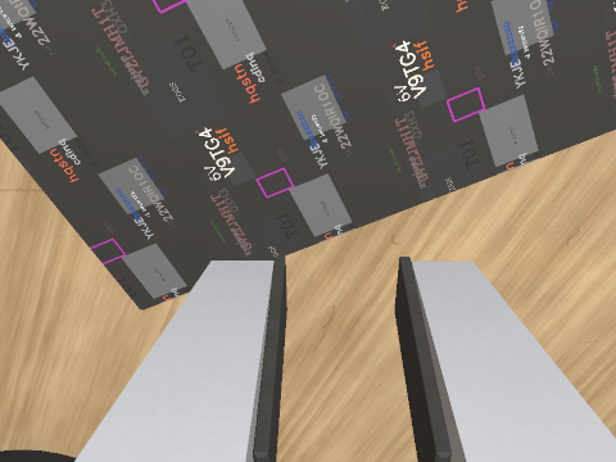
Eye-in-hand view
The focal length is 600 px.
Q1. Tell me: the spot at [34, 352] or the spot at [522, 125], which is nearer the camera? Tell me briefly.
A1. The spot at [522, 125], I think.

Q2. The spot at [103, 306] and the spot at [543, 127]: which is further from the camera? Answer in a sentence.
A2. I think the spot at [103, 306].

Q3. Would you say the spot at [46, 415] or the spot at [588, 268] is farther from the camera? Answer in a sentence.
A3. I think the spot at [46, 415].

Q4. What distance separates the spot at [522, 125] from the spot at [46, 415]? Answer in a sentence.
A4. I'd say 22.3 centimetres.

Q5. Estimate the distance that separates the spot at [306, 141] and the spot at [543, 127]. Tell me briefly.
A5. Just about 7.1 centimetres.

